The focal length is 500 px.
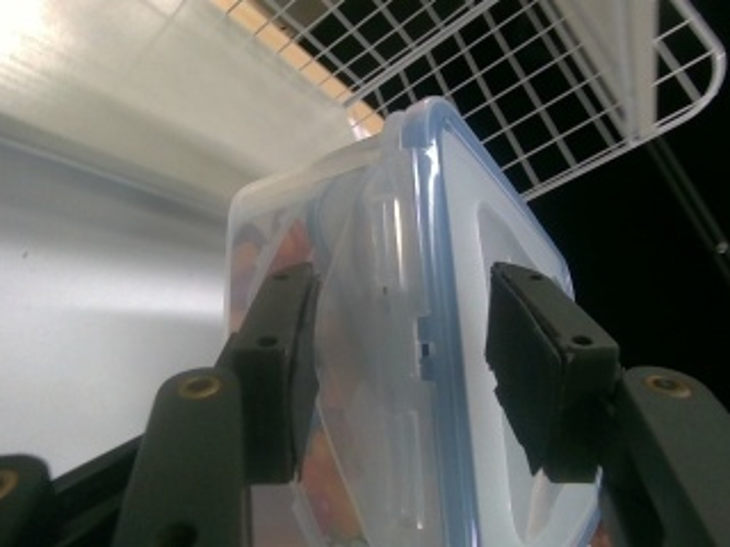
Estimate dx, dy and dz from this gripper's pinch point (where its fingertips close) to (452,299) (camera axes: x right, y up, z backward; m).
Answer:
(0.009, 0.002, 0.017)

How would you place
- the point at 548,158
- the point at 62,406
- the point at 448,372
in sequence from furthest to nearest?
the point at 548,158 → the point at 62,406 → the point at 448,372

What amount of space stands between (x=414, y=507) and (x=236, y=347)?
0.146 feet

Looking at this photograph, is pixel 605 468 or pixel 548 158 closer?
pixel 605 468

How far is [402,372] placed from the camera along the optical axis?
0.094 metres

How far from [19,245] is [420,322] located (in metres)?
0.126

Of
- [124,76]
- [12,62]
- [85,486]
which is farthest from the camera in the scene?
[124,76]

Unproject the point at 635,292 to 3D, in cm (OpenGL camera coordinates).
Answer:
(61.6, -4.4, -113.5)

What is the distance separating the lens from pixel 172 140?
21.0 centimetres

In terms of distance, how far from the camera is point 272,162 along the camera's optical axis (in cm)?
27.6

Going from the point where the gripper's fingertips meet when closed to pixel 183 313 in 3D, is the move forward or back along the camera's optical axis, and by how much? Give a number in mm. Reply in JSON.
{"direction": "forward", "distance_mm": 75}

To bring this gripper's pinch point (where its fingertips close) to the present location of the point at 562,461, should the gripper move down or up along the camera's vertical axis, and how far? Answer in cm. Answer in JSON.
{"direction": "down", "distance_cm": 2.2}

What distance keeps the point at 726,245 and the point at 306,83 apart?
1.073 metres

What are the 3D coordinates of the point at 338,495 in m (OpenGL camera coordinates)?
(-0.005, -0.043, -0.096)

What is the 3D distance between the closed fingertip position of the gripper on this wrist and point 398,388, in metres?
0.024

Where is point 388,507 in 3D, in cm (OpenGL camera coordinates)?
(0.4, -4.3, -9.2)

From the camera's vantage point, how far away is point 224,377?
0.231 feet

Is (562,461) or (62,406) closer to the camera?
(562,461)

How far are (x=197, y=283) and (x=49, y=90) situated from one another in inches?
3.37

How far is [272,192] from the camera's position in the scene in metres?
0.154

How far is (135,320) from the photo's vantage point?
169 mm

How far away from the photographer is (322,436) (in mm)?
100

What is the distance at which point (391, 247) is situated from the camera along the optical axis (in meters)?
0.103

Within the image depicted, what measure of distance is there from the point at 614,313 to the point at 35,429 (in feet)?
4.002

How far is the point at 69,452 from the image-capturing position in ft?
0.433

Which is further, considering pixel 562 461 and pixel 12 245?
pixel 12 245

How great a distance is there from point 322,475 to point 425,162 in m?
0.070
